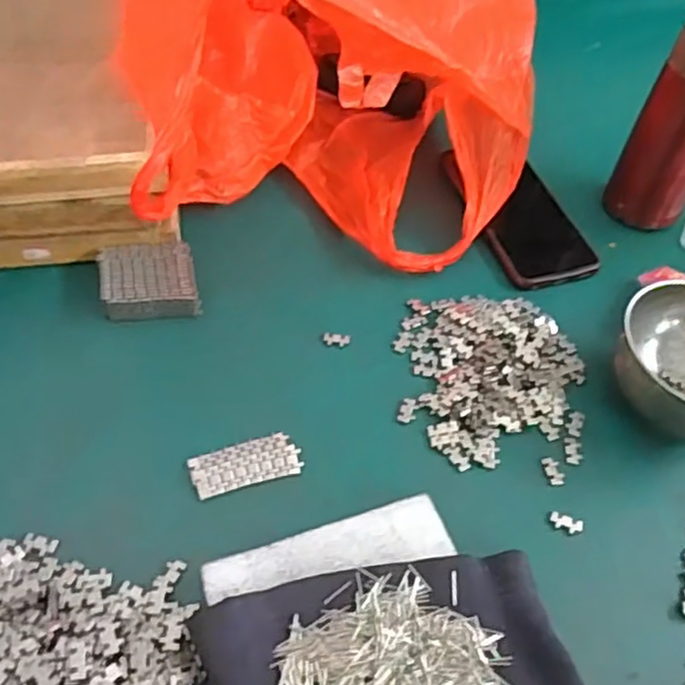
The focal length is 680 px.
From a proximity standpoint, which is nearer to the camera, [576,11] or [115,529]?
[115,529]

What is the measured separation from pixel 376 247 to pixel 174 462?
0.219m

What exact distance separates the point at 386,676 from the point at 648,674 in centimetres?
14.1

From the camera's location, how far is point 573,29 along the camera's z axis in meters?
0.959

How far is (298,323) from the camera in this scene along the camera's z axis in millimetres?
488

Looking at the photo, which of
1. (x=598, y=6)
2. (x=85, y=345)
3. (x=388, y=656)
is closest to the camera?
(x=388, y=656)

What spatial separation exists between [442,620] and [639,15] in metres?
0.877

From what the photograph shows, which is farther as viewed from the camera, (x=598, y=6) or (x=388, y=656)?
(x=598, y=6)

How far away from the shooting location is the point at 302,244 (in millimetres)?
532

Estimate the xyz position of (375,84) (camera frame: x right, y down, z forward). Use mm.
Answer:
(27, -209, 548)

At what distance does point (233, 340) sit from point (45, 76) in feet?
0.898

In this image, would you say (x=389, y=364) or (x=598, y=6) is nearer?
(x=389, y=364)

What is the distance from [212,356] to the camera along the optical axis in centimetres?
46.3

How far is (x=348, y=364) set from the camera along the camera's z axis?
1.546ft

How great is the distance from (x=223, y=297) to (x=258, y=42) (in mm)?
209

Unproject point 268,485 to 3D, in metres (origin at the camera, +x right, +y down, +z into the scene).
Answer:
(-0.045, 0.087, 0.411)

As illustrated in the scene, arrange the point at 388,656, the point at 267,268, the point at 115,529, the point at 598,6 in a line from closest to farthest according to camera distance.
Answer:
the point at 388,656 < the point at 115,529 < the point at 267,268 < the point at 598,6

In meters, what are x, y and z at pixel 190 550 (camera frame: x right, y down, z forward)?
(-0.086, 0.118, 0.382)

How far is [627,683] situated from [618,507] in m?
0.103

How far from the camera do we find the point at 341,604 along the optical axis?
1.167 ft

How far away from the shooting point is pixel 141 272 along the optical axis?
0.480m

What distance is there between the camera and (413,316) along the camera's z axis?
0.498 meters

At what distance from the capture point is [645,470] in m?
0.438
